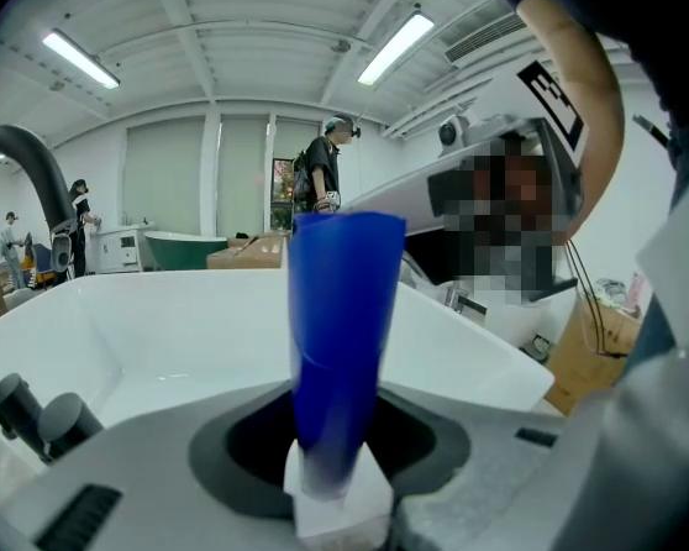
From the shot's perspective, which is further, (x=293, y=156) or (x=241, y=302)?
(x=293, y=156)

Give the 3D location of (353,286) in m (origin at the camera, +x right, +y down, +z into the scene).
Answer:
(0.003, 0.004, 0.069)

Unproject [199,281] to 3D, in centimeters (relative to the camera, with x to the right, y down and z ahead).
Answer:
(-55.9, 1.3, 60.4)

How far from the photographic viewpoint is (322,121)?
2.701m

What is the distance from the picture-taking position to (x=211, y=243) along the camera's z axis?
6.552 feet

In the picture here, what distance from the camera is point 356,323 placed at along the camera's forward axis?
70mm

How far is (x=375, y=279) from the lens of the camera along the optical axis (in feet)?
0.230

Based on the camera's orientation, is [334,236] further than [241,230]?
No

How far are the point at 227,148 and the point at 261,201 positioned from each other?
106.1 centimetres

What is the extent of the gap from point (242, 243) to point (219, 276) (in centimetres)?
175.4

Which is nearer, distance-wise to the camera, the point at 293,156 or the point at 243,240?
the point at 243,240

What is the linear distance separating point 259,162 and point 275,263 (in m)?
2.226

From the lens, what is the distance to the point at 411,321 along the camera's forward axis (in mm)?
538

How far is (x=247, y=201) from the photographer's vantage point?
272.3 centimetres

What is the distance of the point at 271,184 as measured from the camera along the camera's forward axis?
2.745m

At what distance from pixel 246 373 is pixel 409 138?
4096mm

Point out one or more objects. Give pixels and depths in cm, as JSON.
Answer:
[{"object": "tall blue plastic bottle", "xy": [341, 345], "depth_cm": 7.0}]

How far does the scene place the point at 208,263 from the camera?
147.8 centimetres
